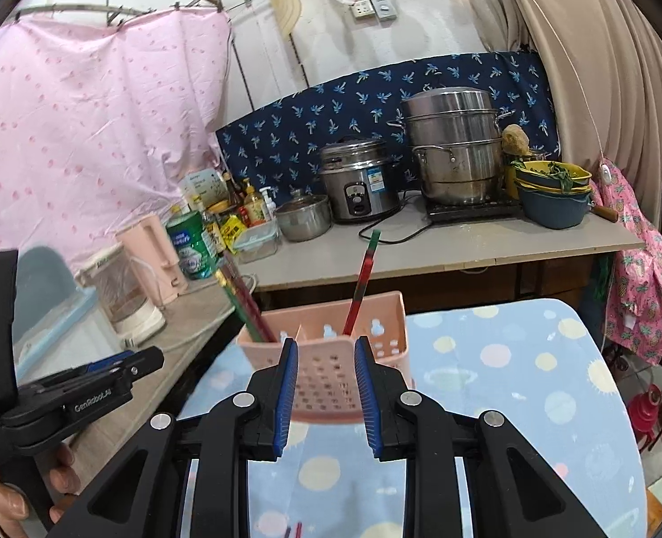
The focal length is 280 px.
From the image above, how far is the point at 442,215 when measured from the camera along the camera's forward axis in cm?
70.0

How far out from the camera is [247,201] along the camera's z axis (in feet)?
3.39

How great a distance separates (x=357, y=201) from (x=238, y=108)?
32.48 inches

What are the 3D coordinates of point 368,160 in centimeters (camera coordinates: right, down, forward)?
(11.5, -33.1, 79.2)

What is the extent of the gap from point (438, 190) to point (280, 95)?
2.759ft

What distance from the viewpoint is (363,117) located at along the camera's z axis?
0.95m

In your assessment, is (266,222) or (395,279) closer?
(395,279)

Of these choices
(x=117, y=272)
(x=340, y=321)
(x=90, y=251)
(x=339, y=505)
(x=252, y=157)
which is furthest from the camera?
(x=252, y=157)

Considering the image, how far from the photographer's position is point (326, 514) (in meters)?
0.20

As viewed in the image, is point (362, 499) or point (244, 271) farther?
point (244, 271)

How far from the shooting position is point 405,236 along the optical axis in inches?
28.10

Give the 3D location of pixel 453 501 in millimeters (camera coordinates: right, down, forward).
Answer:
(26, 49, 39)

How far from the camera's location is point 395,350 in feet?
1.05

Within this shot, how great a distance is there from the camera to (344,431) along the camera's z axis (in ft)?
1.00

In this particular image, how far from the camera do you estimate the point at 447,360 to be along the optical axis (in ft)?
1.17

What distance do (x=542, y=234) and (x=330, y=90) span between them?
0.88m

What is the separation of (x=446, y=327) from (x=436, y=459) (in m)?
0.41

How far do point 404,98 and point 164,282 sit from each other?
101.4 cm

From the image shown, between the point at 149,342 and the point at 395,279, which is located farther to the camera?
the point at 395,279

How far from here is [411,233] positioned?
722 millimetres

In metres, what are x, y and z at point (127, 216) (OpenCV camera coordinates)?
(-0.643, -0.173, 0.691)

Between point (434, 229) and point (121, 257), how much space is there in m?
0.80

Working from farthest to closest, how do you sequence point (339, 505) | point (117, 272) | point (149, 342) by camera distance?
point (117, 272), point (149, 342), point (339, 505)
